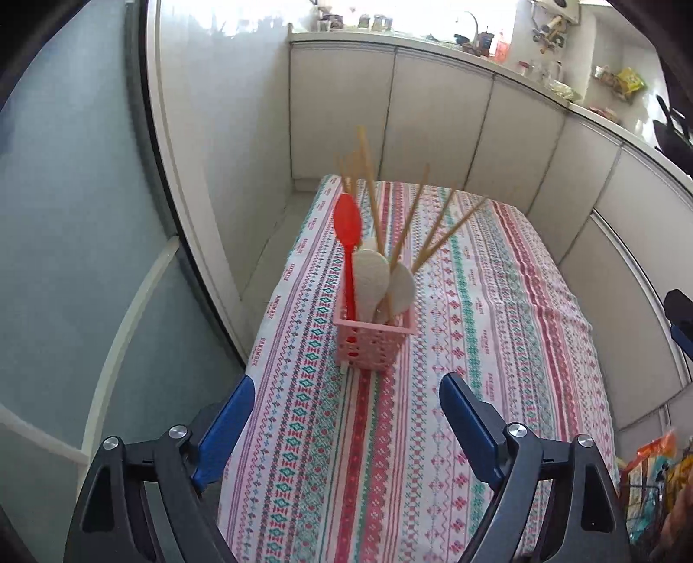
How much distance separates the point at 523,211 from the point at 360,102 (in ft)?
3.150

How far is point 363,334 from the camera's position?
254 mm

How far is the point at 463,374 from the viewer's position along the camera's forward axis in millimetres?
324

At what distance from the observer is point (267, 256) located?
907 millimetres

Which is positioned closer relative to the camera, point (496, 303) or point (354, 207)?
point (354, 207)

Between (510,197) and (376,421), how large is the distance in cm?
127.9

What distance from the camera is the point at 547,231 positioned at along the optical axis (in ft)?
3.159

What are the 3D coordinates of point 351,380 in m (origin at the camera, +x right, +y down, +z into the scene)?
(0.003, 0.092, 0.311)

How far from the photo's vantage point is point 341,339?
27.0cm

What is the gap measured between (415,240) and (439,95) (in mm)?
779

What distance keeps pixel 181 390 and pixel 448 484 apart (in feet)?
1.189

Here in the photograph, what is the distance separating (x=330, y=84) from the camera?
779 mm

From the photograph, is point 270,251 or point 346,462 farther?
point 270,251

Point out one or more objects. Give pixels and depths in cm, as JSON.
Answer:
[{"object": "striped cloth", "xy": [498, 303], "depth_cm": 40.4}, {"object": "pink lattice basket", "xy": [374, 344], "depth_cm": 26.9}, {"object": "red spoon", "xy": [348, 230], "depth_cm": 22.1}]

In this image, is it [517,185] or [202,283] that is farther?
[517,185]

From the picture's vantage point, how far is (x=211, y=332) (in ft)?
1.325

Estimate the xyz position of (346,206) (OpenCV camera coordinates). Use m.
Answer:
(-0.002, -0.081, 0.213)

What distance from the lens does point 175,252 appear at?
0.878 feet
